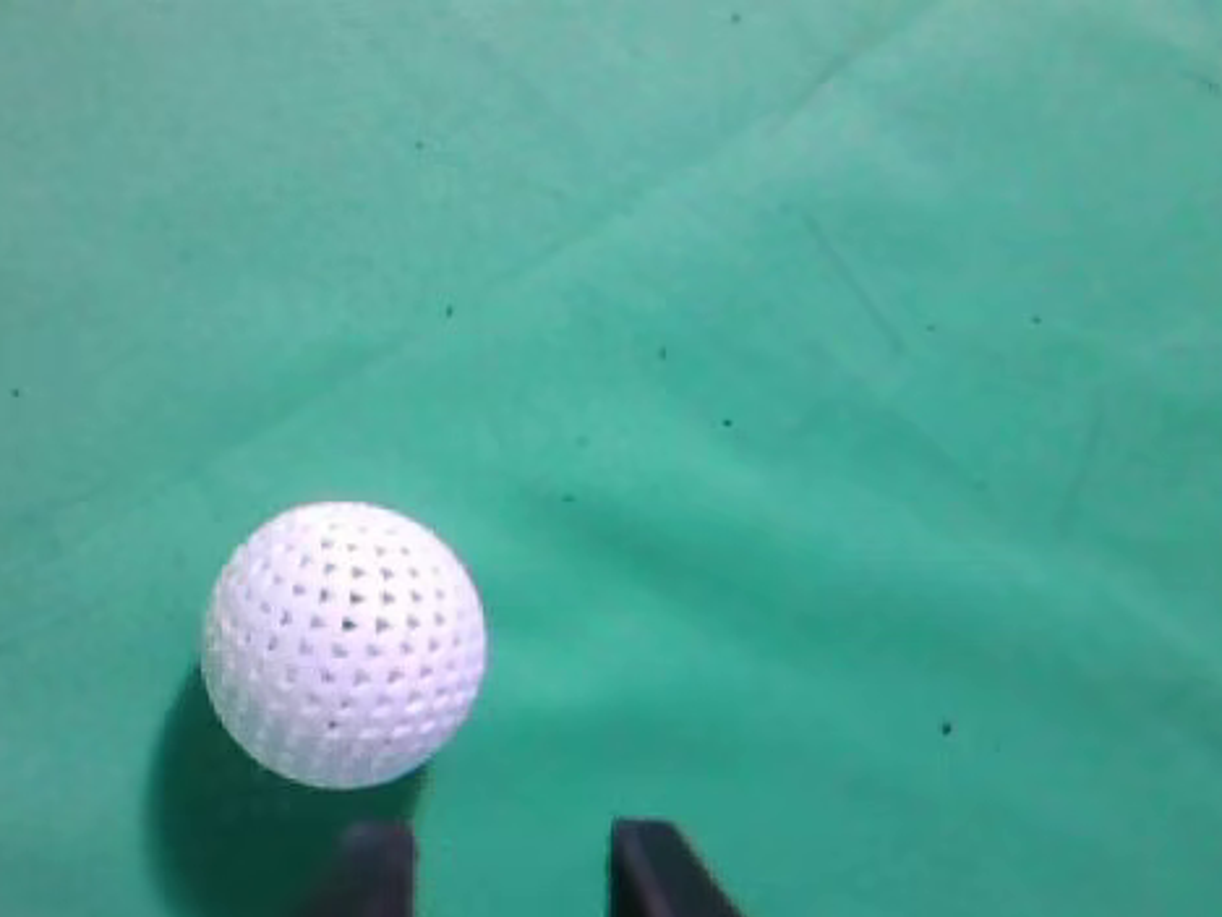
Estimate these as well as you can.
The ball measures 3.9cm across.
